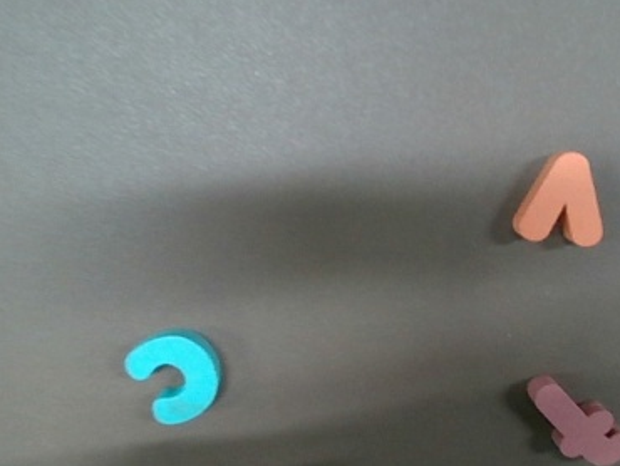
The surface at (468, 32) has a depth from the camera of 167 mm.
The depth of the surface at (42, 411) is 180 mm.
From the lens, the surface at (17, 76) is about 167 mm away.
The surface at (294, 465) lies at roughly 183 mm from the camera.
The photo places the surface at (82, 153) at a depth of 170 mm.
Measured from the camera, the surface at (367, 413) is 181 mm away.
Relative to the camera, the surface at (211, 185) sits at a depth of 172 mm.
